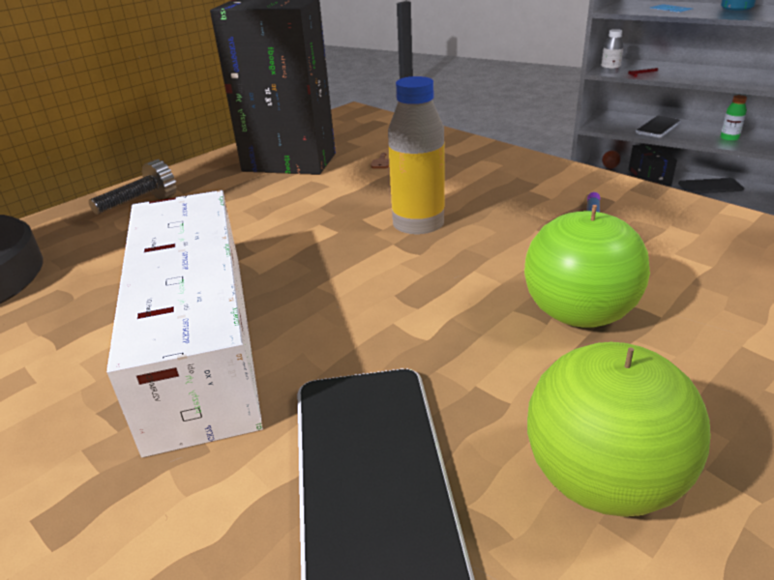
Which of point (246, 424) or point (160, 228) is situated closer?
point (246, 424)

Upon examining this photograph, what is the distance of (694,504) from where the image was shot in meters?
0.310

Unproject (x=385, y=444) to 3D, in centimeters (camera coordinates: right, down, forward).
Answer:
(-0.1, 8.4, 34.1)

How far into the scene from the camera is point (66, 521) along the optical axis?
32.1 centimetres

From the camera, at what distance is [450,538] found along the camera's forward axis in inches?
11.48

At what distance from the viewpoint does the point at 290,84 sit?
616 mm

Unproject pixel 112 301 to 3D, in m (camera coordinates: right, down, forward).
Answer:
(-0.213, 0.009, 0.487)

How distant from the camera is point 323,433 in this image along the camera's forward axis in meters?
0.350

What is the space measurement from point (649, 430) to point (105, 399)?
316mm

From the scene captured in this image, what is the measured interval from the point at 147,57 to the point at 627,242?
1.960 ft

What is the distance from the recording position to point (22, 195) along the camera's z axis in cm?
68.9

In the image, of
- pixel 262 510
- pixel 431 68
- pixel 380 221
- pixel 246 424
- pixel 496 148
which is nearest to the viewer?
pixel 262 510

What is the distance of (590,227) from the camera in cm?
39.5

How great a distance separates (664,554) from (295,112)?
506 mm

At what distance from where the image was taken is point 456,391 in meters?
0.384

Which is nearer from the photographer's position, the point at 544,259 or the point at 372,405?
the point at 372,405

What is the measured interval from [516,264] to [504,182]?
15.5cm
